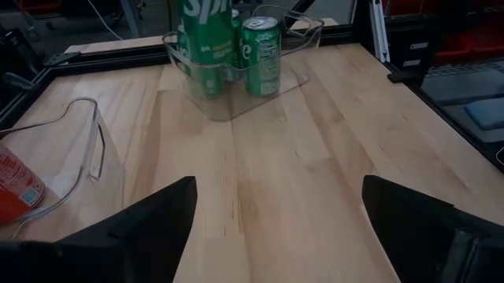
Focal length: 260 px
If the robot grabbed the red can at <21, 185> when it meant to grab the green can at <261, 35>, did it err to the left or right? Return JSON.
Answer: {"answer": "left"}
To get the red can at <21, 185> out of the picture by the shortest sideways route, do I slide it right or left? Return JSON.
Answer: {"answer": "left"}
